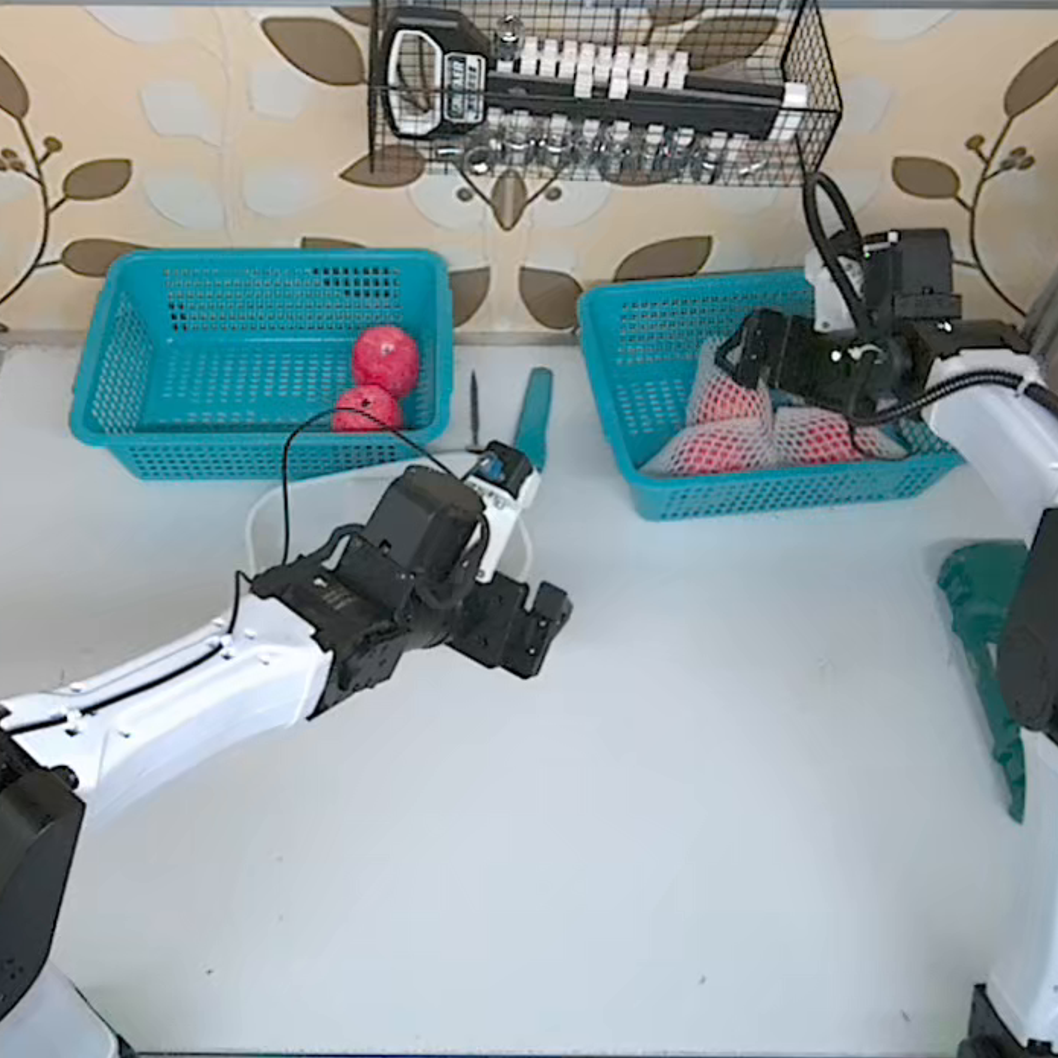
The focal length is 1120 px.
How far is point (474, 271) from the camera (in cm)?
118.9
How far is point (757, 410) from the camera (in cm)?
107.5
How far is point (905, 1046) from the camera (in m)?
0.794
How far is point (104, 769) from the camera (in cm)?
48.1
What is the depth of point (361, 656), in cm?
62.8
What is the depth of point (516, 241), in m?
1.166
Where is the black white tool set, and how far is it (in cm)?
(445, 73), 85.1 cm
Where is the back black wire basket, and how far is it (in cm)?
(564, 55), 82.9 cm
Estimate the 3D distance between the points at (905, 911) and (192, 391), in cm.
81.6
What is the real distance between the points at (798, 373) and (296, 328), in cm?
54.2
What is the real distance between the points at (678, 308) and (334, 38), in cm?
43.1
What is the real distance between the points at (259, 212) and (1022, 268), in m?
0.794
